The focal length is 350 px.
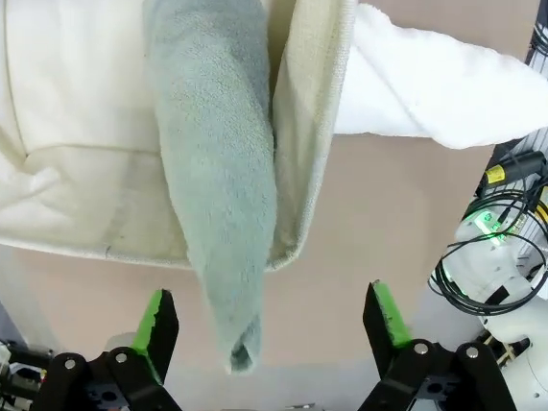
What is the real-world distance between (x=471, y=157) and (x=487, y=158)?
0.028 metres

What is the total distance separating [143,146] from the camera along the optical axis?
1.008 ft

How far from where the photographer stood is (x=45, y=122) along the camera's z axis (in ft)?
0.900

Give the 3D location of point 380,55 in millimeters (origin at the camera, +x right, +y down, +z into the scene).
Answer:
(75, -105, 220)

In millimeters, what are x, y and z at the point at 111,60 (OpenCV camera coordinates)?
(-137, -123, 255)

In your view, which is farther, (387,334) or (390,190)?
(390,190)

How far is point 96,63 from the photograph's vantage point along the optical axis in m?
0.253

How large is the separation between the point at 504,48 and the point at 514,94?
11.1 cm

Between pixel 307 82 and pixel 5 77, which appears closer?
pixel 307 82

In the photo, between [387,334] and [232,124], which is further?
[232,124]

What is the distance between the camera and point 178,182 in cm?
18.0

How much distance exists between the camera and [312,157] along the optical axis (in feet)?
0.639

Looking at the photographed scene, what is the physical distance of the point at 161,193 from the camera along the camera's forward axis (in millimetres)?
281

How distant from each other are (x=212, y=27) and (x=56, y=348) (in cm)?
259.5

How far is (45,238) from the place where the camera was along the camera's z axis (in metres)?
0.225

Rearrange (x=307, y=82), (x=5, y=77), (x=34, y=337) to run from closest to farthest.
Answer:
(x=307, y=82) < (x=5, y=77) < (x=34, y=337)

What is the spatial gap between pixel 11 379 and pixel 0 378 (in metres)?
0.093

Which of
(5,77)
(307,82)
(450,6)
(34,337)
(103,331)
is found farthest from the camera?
(34,337)

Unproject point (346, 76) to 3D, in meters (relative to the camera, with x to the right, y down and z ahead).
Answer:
(0.051, -0.090, 0.228)

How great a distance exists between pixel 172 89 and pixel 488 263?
0.615 m

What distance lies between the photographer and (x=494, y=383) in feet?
0.256

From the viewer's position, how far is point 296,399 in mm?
2846

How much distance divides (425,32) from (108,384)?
300 mm
